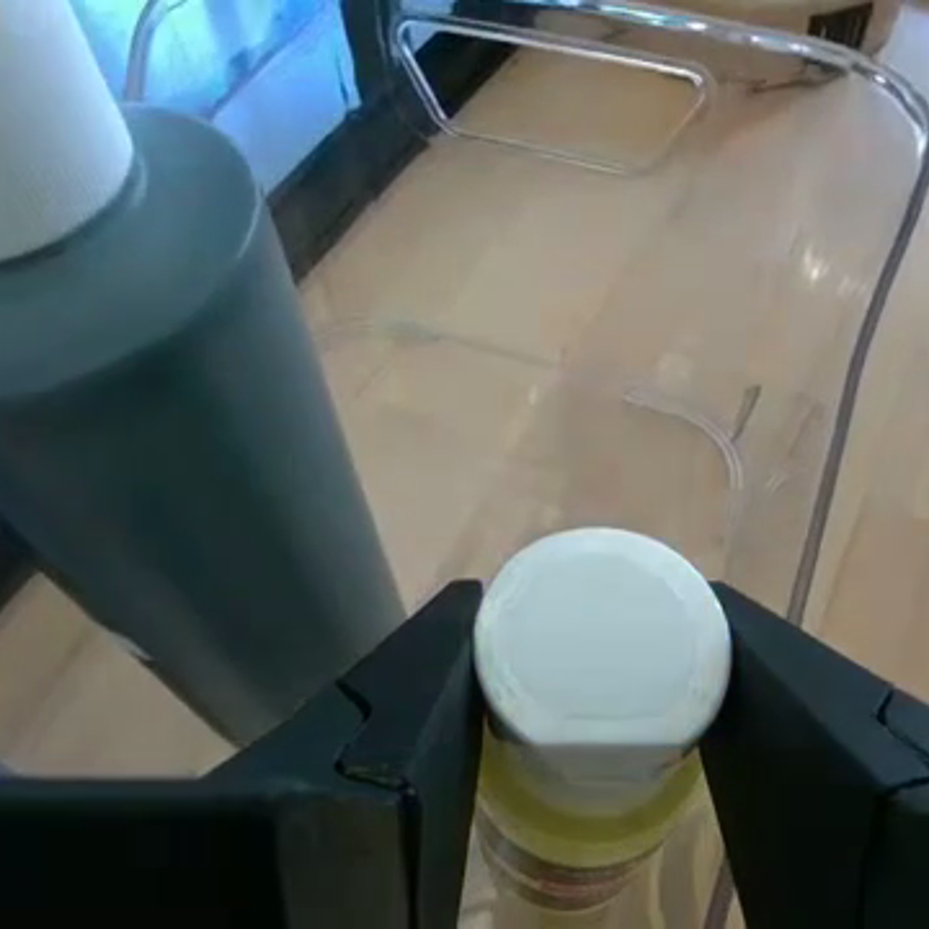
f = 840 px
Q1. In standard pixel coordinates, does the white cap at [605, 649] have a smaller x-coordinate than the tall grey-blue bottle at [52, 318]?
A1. No

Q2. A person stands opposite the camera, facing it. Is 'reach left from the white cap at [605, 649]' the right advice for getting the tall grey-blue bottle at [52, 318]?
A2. No

